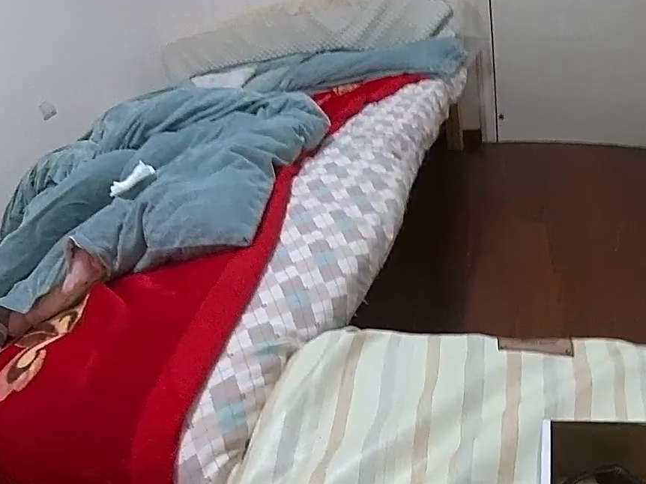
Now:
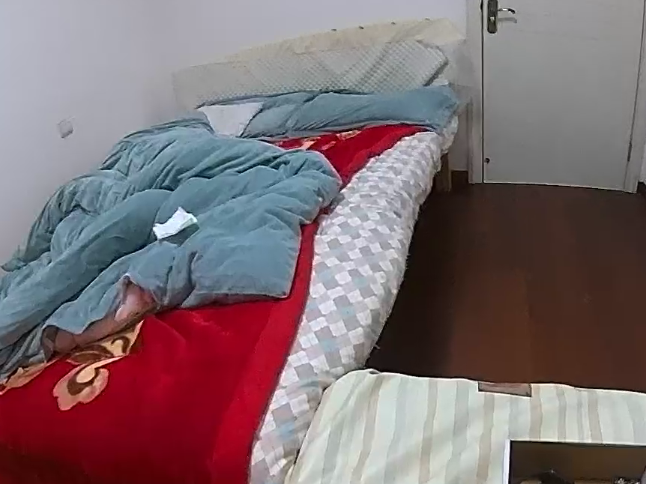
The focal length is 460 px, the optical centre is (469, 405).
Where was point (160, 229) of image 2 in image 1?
[116, 187]
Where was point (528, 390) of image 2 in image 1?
[569, 348]
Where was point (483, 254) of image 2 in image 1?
[500, 211]
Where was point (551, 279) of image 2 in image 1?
[579, 236]
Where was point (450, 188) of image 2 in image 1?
[462, 147]
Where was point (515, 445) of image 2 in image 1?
[559, 427]
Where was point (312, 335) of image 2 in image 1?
[277, 288]
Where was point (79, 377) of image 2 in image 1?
[19, 362]
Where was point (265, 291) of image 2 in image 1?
[223, 240]
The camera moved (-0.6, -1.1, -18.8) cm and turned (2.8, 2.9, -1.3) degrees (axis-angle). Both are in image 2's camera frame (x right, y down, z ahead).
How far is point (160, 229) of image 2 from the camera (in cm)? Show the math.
Same point in image 1: (116, 187)
Lens distortion: too large to triangulate
Depth ~ 73.0 cm
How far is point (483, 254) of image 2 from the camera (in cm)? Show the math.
Same point in image 1: (500, 211)
Lens distortion: too large to triangulate
Depth ~ 173.3 cm
